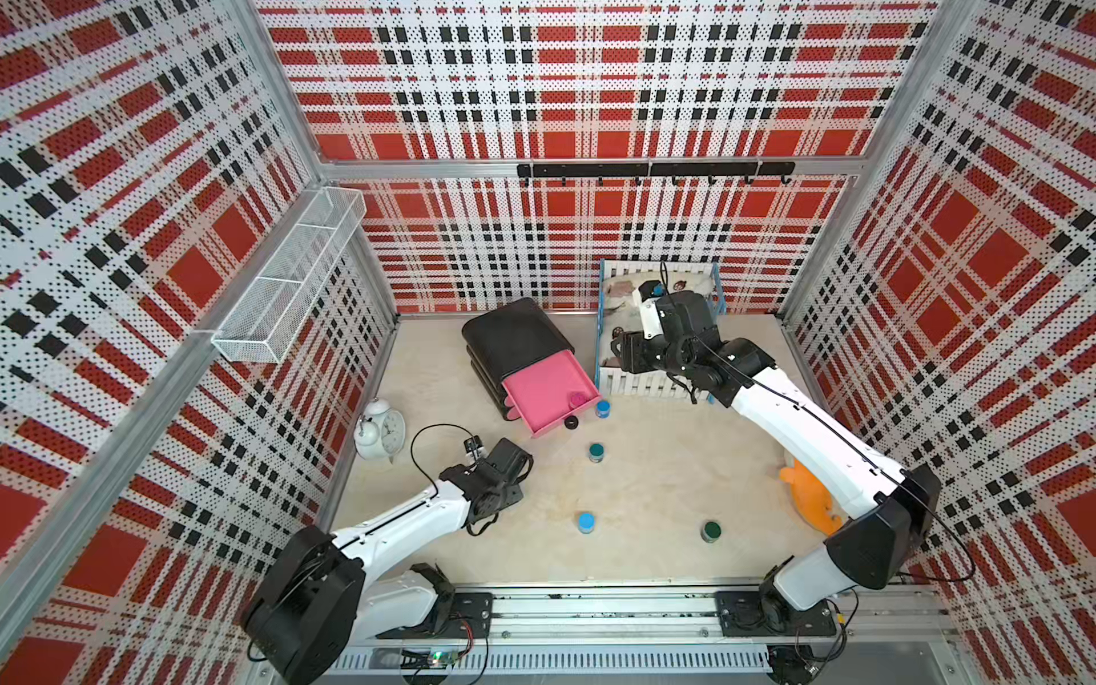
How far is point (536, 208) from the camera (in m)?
1.027
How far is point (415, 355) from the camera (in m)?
1.176
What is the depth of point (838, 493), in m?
0.457
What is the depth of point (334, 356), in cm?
100.2
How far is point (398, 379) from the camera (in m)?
1.098
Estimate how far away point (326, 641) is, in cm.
41.2
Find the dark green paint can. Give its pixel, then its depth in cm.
(710, 532), 81.4 cm
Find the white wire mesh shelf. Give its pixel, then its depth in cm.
(260, 328), 69.7 cm
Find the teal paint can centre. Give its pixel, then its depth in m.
(596, 451), 0.941 m
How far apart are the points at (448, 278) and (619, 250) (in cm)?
49.8
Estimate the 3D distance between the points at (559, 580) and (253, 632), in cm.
50.4
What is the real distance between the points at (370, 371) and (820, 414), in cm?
109.1
